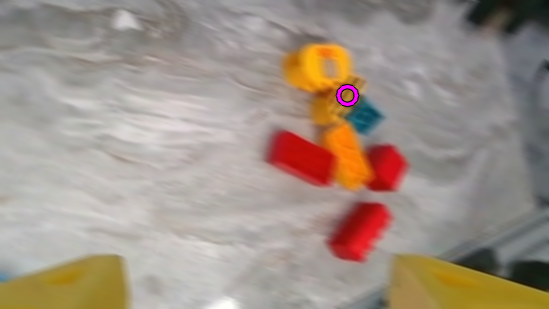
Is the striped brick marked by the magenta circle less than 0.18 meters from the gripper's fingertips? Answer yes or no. No.
